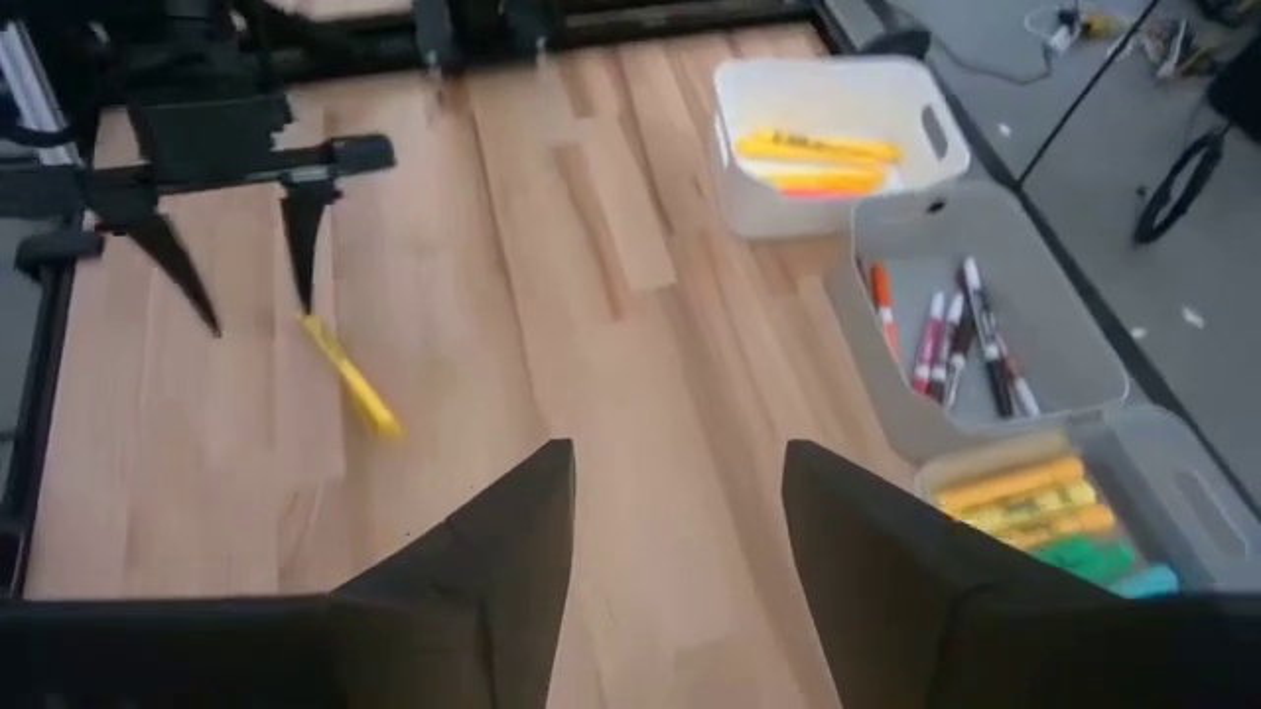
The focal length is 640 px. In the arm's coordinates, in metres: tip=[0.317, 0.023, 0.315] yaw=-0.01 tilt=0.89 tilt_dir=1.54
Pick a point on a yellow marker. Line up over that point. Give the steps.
Yellow marker: pixel (369, 404)
Where the gripper would land: (623, 656)
Offset right in the picture ~ -0.182 m
Offset up in the picture ~ 0.158 m
Picture right, in the arm's axes = (cos(yaw), sin(yaw)) = (cos(-0.01), sin(-0.01)) = (1.000, -0.010)
Picture up, in the arm's axes = (-sin(yaw), cos(yaw)) = (0.010, 1.000)
Move = offset right * picture right + offset up * picture up = -0.182 * (1.000, -0.010) + 0.158 * (0.010, 1.000) = (-0.180, 0.160) m
Target = tip + move = (0.317, 0.023) + (-0.180, 0.160) = (0.137, 0.183) m
Distance to move = sqrt((-0.180)**2 + 0.160**2) = 0.241 m
Lined up before moving (within 0.02 m)? 0.241 >= 0.02, so no
